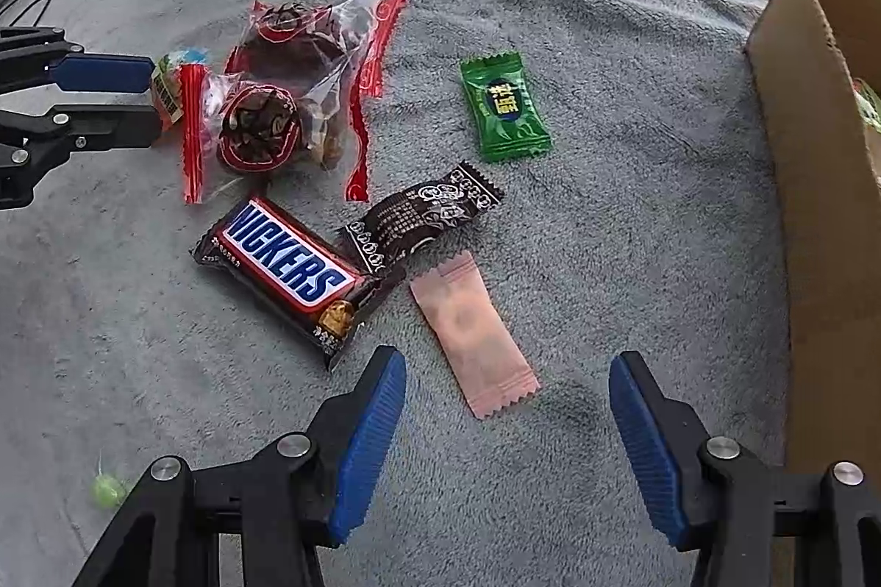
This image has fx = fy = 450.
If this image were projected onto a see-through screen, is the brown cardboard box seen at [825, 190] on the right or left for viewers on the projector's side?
right
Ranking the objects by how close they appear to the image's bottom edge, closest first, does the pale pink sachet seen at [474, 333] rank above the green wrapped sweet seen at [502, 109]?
yes
